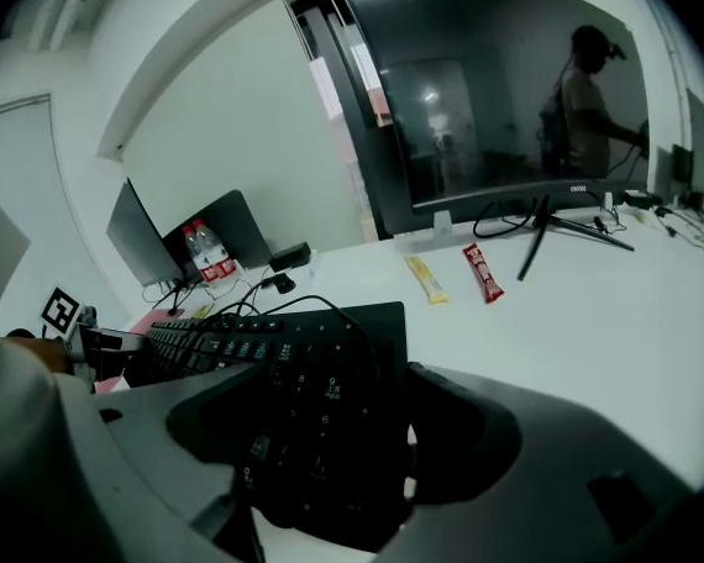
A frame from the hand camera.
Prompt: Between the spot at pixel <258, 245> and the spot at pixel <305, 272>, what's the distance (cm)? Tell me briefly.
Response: Just about 24.2cm.

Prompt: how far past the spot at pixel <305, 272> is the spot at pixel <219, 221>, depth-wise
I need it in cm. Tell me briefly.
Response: Approximately 9.6cm.

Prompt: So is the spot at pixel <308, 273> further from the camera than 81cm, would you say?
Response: No.

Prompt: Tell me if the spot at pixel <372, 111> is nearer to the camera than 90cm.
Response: Yes.

